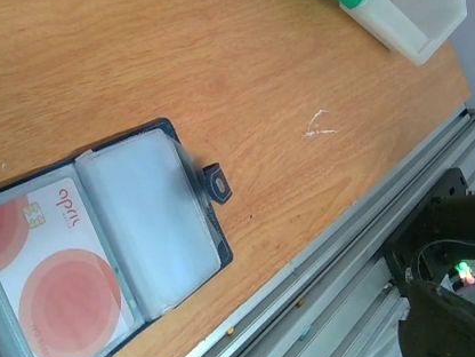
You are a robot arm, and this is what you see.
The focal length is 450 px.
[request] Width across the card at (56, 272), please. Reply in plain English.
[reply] My estimate is 0.052 metres.
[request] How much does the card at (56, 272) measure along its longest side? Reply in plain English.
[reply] 0.084 metres end to end.
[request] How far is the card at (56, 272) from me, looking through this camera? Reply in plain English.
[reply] Approximately 0.215 metres.
